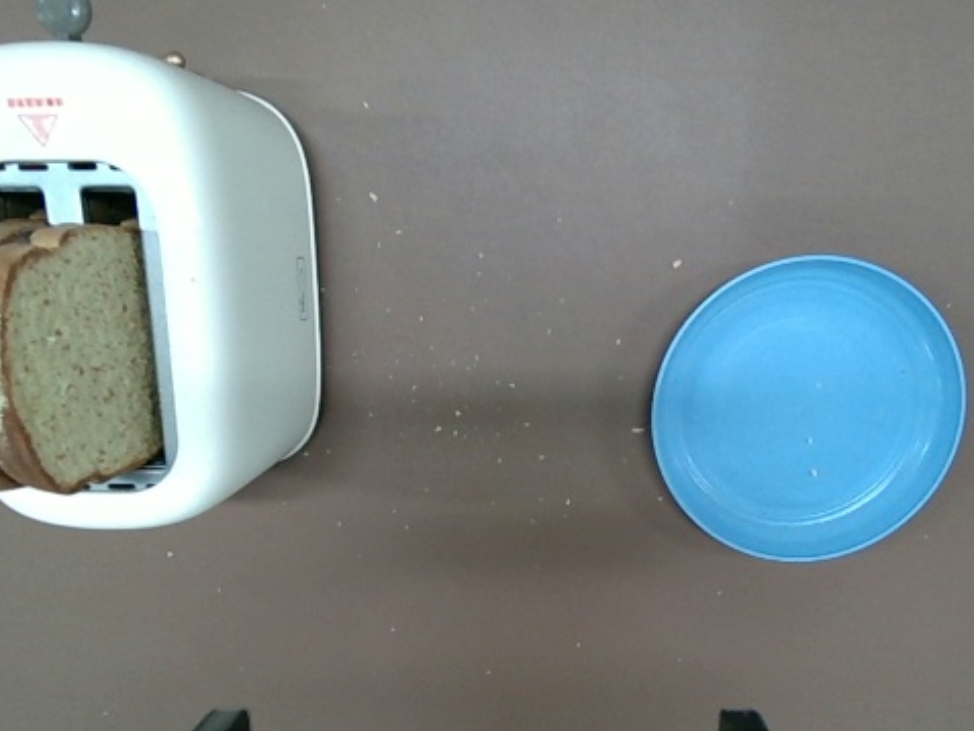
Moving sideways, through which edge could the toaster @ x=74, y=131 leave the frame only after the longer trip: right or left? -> Right.
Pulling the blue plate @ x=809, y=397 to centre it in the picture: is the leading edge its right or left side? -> Left.
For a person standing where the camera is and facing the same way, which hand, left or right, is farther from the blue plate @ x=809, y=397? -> Left.
